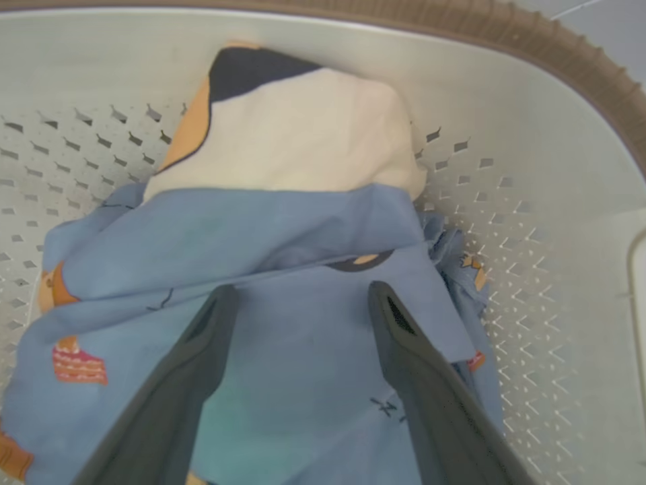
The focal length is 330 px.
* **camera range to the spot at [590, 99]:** 95 millimeters
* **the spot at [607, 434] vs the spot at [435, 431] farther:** the spot at [607, 434]
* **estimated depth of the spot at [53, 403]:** 127 millimeters
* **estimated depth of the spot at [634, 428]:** 106 millimeters
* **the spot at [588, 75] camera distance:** 92 millimeters
